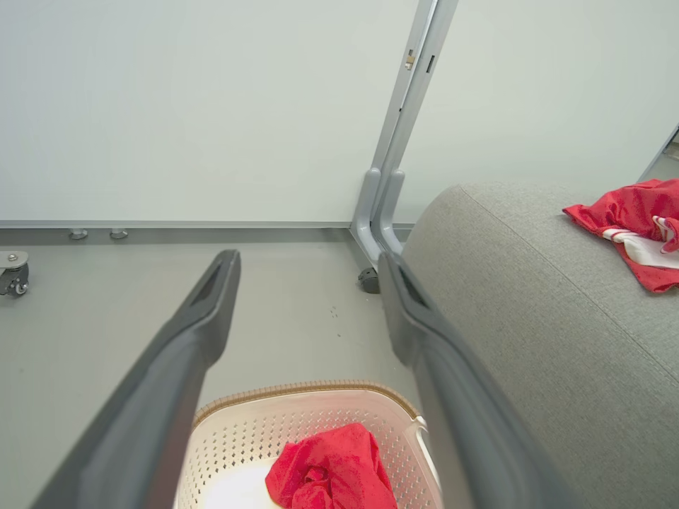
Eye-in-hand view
* **more remote of pixel 49,379 and pixel 329,152:** pixel 329,152
* **more remote of pixel 486,408 and pixel 28,51:** pixel 28,51
* **more remote of pixel 49,429 and pixel 41,226:** pixel 41,226
* **viewer distance to pixel 607,128 (millimetres):** 1031
* **Distance (pixel 329,152, pixel 49,429) (millimetres):** 709
* **distance between pixel 28,51 and pixel 49,379 (millimetres):** 531
